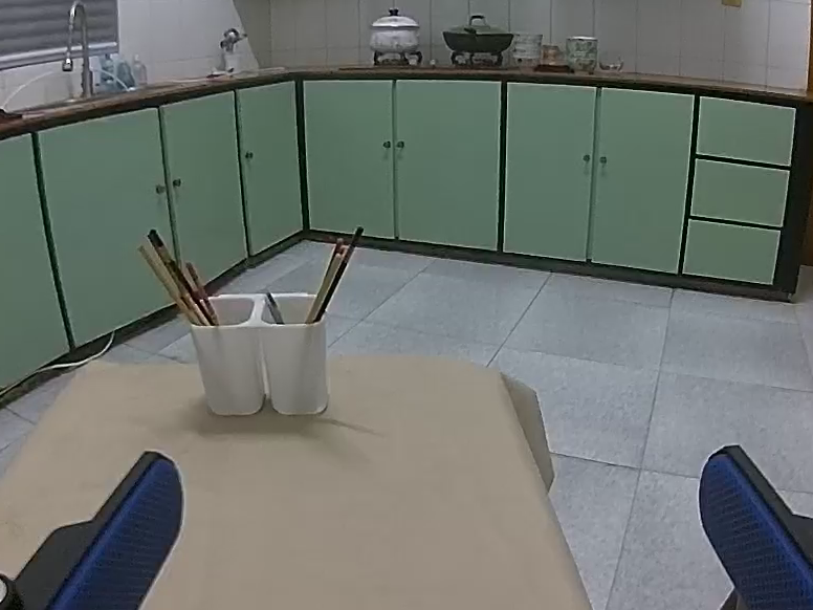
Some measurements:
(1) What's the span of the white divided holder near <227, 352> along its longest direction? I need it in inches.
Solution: 5.4 inches
